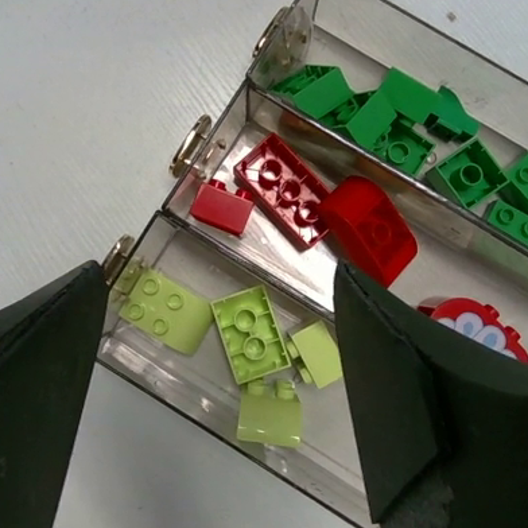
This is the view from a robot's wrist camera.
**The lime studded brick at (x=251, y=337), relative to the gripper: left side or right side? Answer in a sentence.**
The answer is right.

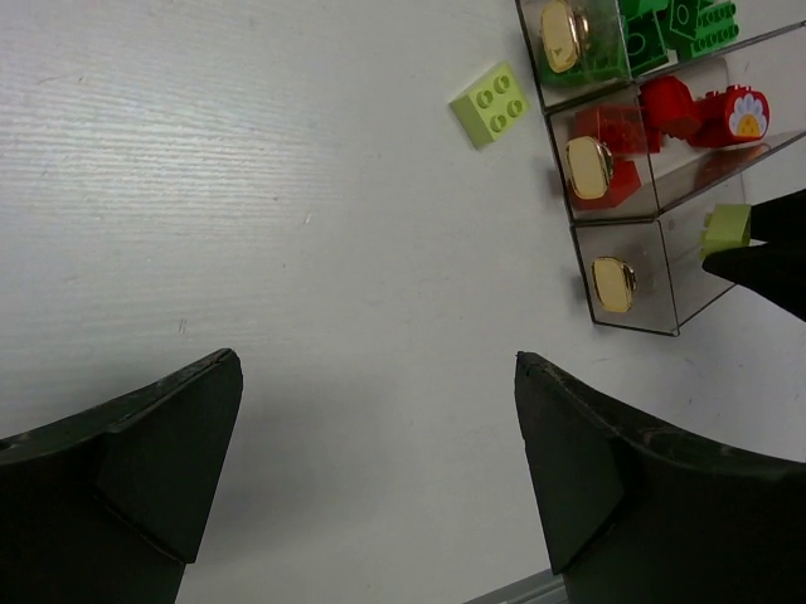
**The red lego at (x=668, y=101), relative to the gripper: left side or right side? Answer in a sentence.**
The answer is right.

